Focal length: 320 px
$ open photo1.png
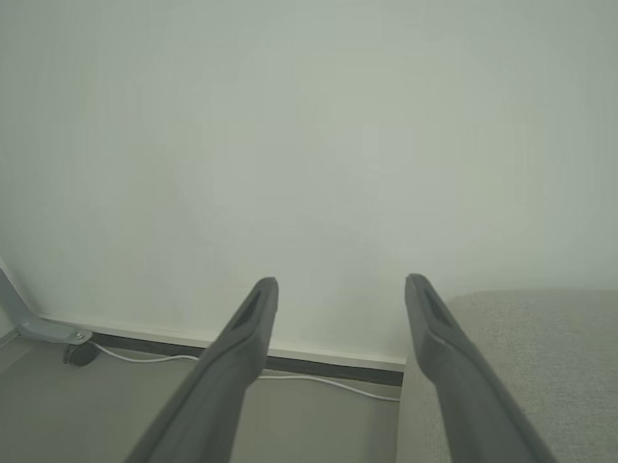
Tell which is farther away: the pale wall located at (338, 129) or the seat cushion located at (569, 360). the pale wall
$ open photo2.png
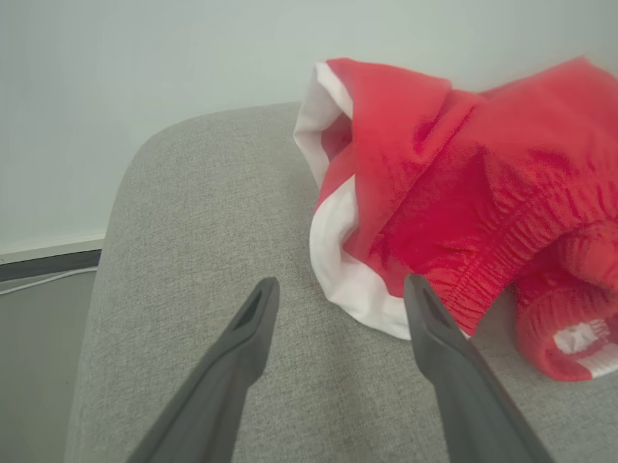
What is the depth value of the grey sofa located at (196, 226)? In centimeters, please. 21.4 centimetres
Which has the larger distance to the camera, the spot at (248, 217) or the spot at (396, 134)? the spot at (248, 217)
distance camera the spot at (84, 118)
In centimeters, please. 46.8 centimetres
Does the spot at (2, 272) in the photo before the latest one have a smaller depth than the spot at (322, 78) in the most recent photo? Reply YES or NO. NO
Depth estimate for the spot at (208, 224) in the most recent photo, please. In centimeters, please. 21.3 centimetres
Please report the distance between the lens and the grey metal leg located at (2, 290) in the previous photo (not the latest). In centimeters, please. 78.4 centimetres
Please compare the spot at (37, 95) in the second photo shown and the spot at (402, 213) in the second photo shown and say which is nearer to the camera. the spot at (402, 213) in the second photo shown
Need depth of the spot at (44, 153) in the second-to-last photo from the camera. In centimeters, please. 62.0 centimetres
